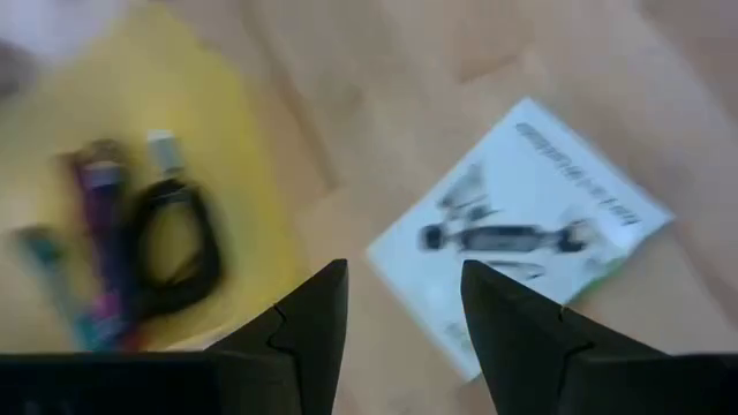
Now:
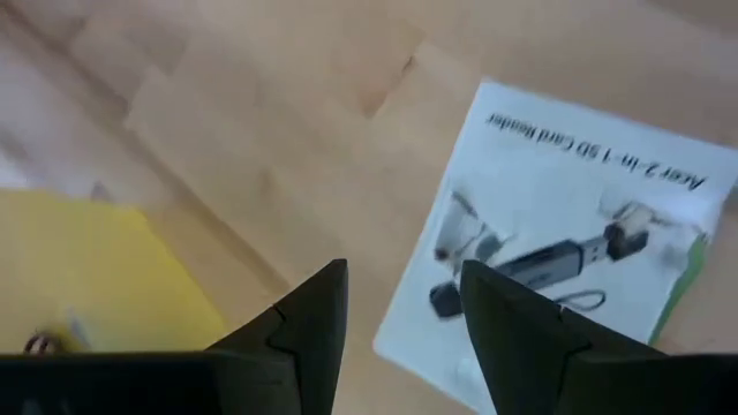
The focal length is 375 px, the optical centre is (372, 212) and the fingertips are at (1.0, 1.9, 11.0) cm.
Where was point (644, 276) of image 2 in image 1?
[572, 268]
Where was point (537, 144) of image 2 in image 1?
[539, 156]
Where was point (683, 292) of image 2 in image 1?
[594, 287]
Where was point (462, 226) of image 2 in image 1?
[468, 190]
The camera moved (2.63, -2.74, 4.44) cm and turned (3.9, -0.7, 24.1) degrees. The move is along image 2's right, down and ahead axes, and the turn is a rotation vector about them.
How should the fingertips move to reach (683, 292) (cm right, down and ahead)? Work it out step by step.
Match in image 1: (594, 287)
Lens distortion: small
Corrected for the turn = (594, 287) rotated by (-3.9, 0.7, -24.1) degrees = (619, 213)
Disparity in y = 213 − 292 = -79 px
Pixels from centre = 213 − 212 = 1 px
Depth = (focal length × move down − pixels from centre × move ahead) / disparity = (375 × (-2.74) − 1 × 4.44) / (-79) = (-1027.5 − 4.44) / (-79) = -1031.94 / (-79) = 13.1 cm
Right of the camera = (x − centre x) × depth / focal length = (683 − 372) × 13.1 / 375 = 10.9 cm
Down from the camera = (y − centre y) × depth / focal length = (292 − 212) × 13.1 / 375 = 2.8 cm
From the fingertips = (right, down, depth) − fingertips = (10.9, 2.8, 13.1) − (1.0, 1.9, 11.0) = (9.9, 0.9, 2.1) cm
If I closed now, would that point be between the fingertips? no
